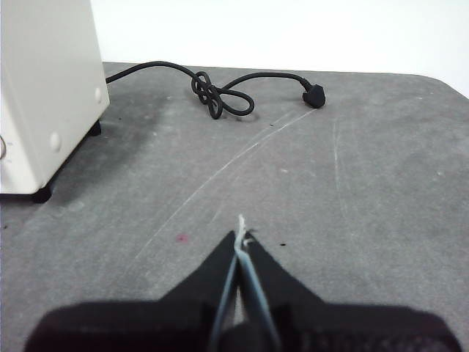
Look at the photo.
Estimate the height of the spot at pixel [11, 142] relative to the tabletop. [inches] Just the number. 3.1
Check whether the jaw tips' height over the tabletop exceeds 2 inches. Yep.
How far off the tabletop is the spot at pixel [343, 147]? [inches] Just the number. 0.0
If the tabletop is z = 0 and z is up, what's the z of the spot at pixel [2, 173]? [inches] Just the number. 2.0
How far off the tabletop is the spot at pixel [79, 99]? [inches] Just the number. 2.7
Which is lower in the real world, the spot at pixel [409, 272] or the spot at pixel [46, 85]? spot at pixel [409, 272]
